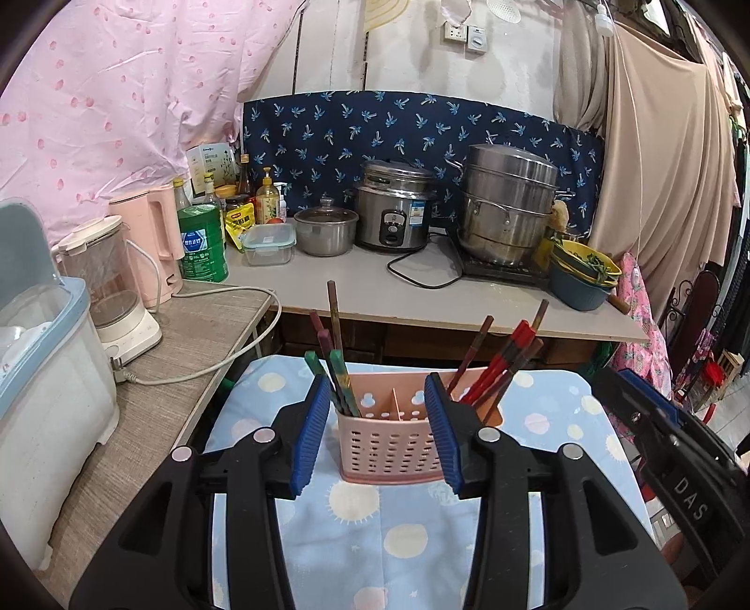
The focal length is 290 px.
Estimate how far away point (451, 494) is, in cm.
30.5
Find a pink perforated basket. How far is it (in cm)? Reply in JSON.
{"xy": [386, 446], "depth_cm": 27.0}
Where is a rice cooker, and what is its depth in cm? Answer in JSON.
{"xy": [397, 195], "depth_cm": 76.1}
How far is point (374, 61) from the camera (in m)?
0.832
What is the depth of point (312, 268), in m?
0.744
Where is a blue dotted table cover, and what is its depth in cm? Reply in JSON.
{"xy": [360, 547], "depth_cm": 24.1}
